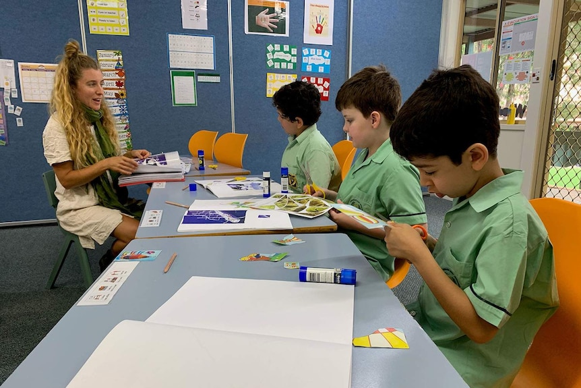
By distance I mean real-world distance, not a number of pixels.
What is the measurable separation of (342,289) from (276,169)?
3466 mm

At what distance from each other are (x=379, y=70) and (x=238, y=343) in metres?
1.26

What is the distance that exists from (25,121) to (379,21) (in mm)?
3661

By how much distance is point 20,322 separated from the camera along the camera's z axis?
6.23ft

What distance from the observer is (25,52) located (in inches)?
129

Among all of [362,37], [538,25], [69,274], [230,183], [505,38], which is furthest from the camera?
[362,37]

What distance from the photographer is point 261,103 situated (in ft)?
13.1

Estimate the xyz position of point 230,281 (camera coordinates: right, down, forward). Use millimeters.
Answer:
(-126, 185, 797)

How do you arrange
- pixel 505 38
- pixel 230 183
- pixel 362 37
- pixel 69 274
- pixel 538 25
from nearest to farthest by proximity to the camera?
pixel 230 183 < pixel 69 274 < pixel 538 25 < pixel 505 38 < pixel 362 37

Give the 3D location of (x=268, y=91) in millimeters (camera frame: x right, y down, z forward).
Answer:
(-232, -1083, 3986)

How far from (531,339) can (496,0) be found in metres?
4.02

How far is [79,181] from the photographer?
1854 millimetres

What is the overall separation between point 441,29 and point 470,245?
4333 mm

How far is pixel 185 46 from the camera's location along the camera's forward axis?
12.0ft

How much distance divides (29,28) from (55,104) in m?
1.96

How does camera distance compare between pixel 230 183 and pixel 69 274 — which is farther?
pixel 69 274

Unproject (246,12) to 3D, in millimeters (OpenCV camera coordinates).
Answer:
(-442, -1814, 3771)

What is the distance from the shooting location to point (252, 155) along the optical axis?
4.07 meters

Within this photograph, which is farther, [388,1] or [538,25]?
[388,1]

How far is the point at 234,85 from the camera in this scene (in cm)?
389

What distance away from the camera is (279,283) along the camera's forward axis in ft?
2.58

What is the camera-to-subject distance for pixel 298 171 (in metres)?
2.05

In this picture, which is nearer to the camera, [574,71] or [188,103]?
[574,71]
